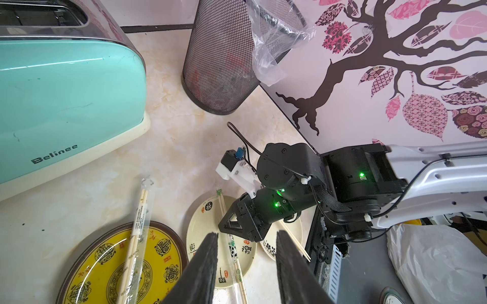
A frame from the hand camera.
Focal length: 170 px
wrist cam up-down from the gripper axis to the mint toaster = up 8 centimeters
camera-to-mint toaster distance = 16 centimeters
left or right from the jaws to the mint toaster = left
